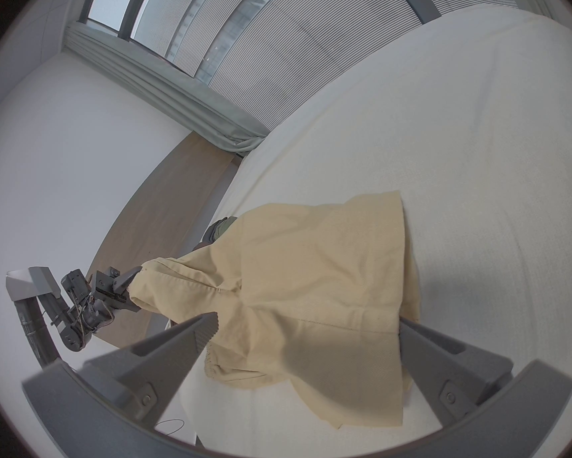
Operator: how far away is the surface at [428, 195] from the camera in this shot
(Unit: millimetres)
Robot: approximately 130 mm
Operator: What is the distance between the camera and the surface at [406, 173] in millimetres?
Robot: approximately 161 mm
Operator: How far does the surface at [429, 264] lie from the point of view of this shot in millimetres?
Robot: approximately 108 mm
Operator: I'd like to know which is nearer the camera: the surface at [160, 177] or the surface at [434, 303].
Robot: the surface at [434, 303]
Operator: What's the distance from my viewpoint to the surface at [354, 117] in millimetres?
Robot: approximately 317 mm
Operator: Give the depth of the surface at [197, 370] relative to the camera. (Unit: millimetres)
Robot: approximately 299 mm
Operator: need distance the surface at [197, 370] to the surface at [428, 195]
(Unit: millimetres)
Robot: approximately 513 mm
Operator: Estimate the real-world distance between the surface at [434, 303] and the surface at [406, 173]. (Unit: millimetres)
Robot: approximately 137 mm
